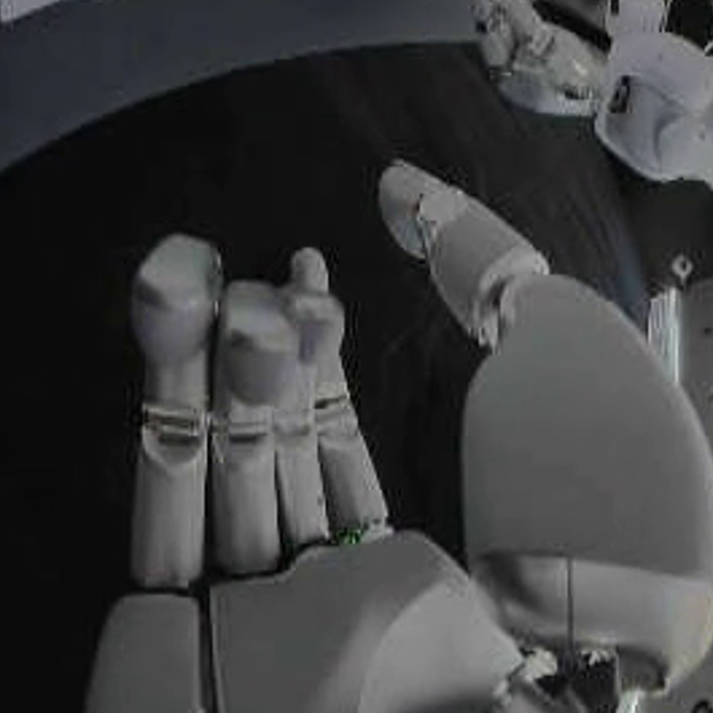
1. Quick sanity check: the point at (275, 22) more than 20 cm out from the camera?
yes
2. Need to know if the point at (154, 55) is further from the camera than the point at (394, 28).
no
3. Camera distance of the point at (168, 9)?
18.4 cm
